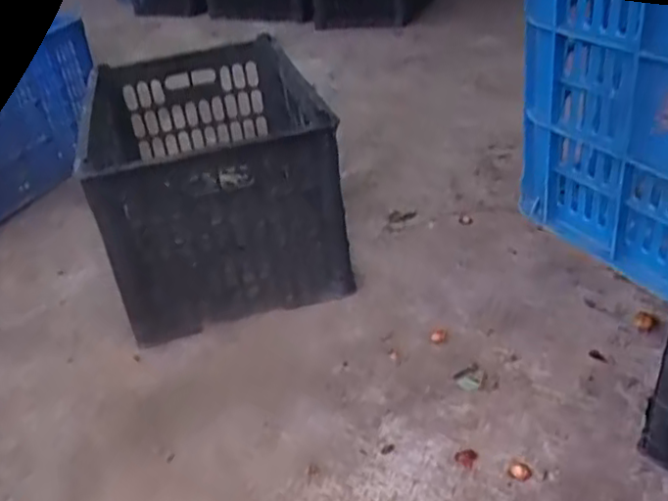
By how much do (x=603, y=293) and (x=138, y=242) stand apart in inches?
27.53

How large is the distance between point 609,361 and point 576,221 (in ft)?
1.22

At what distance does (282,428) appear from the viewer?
2.745 feet

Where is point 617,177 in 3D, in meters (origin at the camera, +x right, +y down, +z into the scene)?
(0.228, -0.059, 0.542)

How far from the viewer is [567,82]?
560 millimetres

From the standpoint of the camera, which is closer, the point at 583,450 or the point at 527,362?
the point at 583,450

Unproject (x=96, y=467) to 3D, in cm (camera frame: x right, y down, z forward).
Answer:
(-28.6, 26.1, 81.1)

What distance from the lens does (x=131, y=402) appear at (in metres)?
0.89

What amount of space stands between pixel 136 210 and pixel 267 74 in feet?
1.40

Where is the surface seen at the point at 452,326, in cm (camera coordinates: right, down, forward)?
(17.3, 11.1, 98.7)

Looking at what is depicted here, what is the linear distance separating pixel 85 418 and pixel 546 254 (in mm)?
744

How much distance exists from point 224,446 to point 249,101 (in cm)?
68.2

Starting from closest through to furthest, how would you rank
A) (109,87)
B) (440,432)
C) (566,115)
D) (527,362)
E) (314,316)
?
(566,115) < (440,432) < (527,362) < (314,316) < (109,87)

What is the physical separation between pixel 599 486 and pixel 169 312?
2.010 ft

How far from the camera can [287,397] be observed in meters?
0.88

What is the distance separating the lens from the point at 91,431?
85.7cm

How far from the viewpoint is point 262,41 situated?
117.8 cm

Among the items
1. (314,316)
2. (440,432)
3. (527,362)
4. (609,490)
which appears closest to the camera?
(609,490)

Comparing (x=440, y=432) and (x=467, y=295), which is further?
(x=467, y=295)

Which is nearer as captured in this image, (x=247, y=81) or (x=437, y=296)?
(x=437, y=296)

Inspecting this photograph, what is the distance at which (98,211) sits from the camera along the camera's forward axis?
34.16 inches

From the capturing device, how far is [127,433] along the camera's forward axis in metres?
0.85

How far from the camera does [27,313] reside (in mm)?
1087
